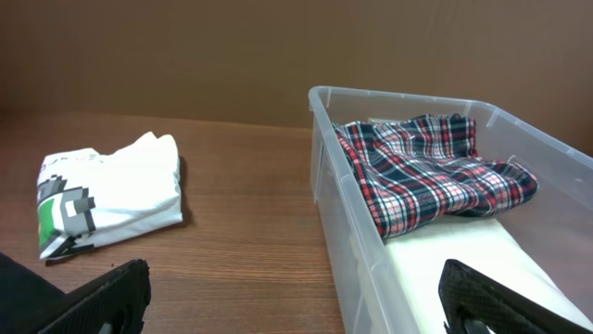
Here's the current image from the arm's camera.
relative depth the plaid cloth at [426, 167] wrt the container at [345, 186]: 12.2 centimeters.
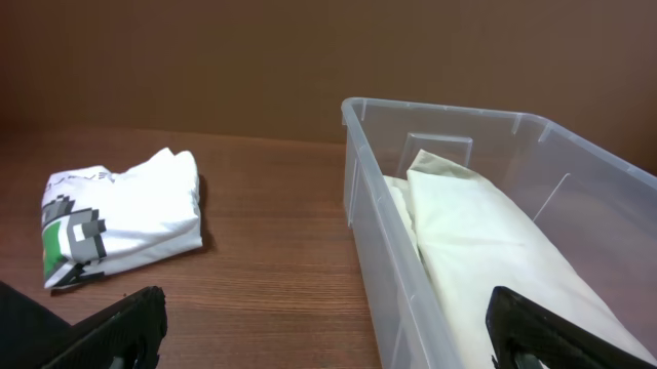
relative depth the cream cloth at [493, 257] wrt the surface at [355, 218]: -5.9 centimeters.
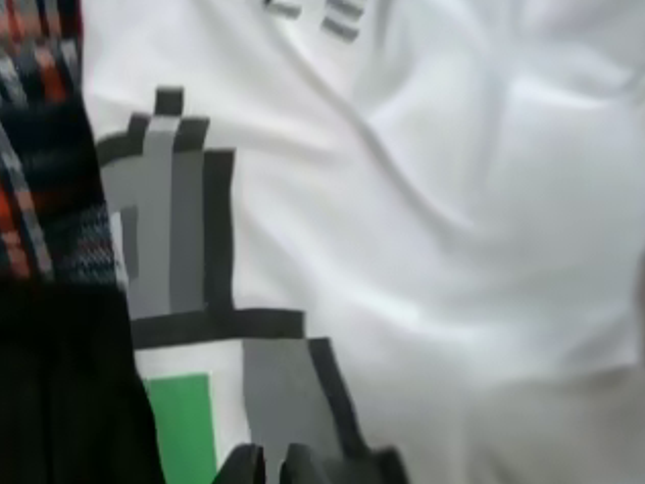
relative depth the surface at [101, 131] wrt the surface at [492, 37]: -4.1 centimeters.
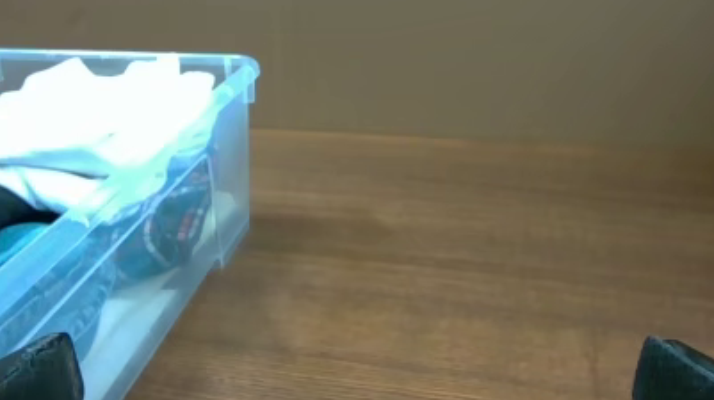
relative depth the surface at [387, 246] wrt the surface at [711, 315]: 7.9 centimeters.
